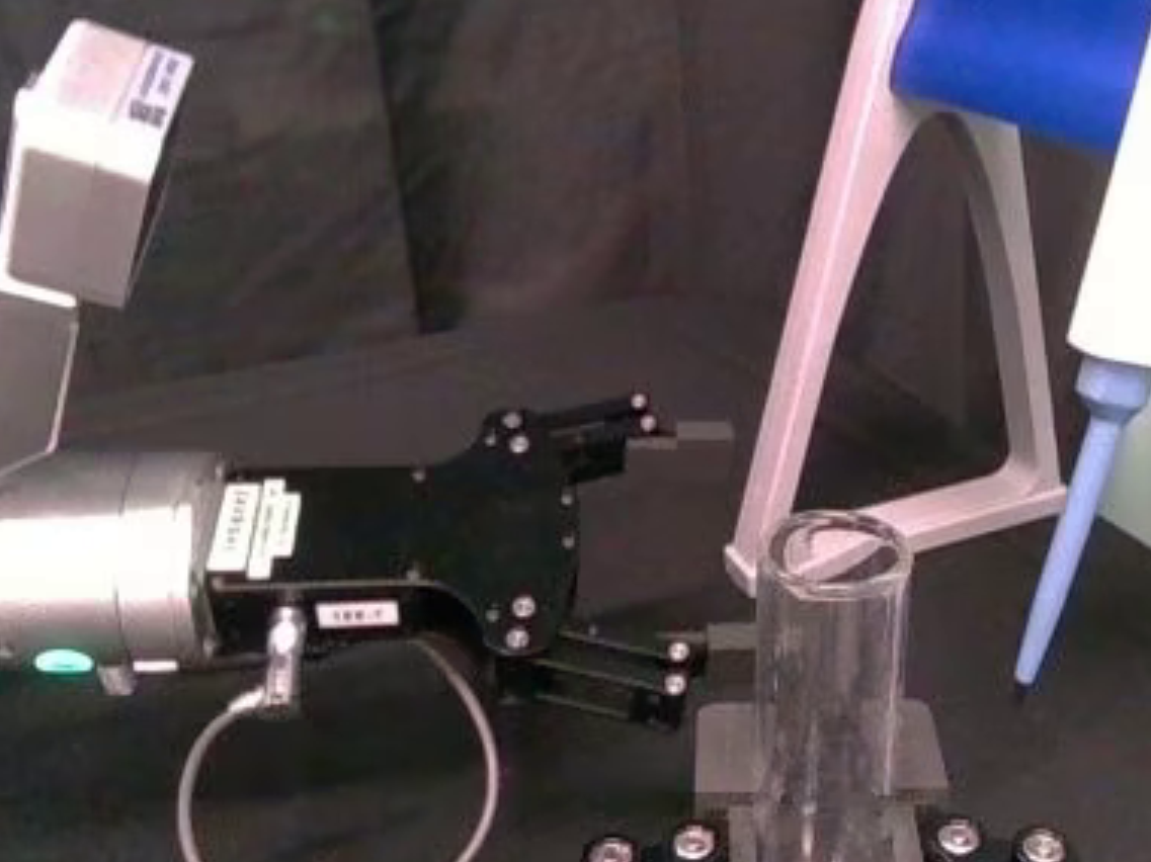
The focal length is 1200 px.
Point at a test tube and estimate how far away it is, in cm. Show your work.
Pixel: (830, 566)
Edge pixels: (757, 746), (894, 746)
Apparent span = 894 - 757 = 137 px
Physical span ≈ 1.6 cm
Depth = focal length * physical span / apparent span = 1200 * 1.6 / 137 = 14.0 cm
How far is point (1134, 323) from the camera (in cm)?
30.0
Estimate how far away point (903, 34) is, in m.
0.44
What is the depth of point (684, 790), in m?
0.39
